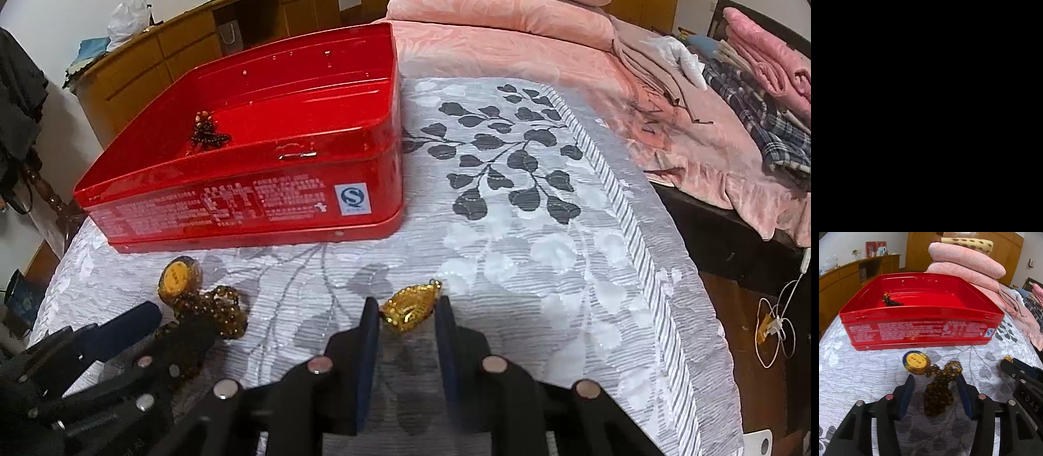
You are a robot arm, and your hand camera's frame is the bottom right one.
**I need to know if the spot at pixel (988, 329) is closer than 10 inches to the camera. True or false?**
true

**When you look at this photo, can you tell me which of the two, the spot at pixel (920, 362) or the spot at pixel (906, 273), is positioned farther away from the camera that took it?**
the spot at pixel (906, 273)

**Range to the round gold medallion at (916, 361)?**
5.3 inches

**Is distance camera to the open red tin at (918, 332) smaller than 7.7 inches? True or false?**
true

**What's the camera depth reading for the spot at pixel (969, 329)?**
5.6 inches

**How far is the spot at pixel (997, 362) from me, looking through this camera?**
6.1 inches

**Camera-to-spot at pixel (894, 331) range?**
5.0 inches

**How far does the camera sit from the spot at pixel (982, 367)?**
5.7 inches

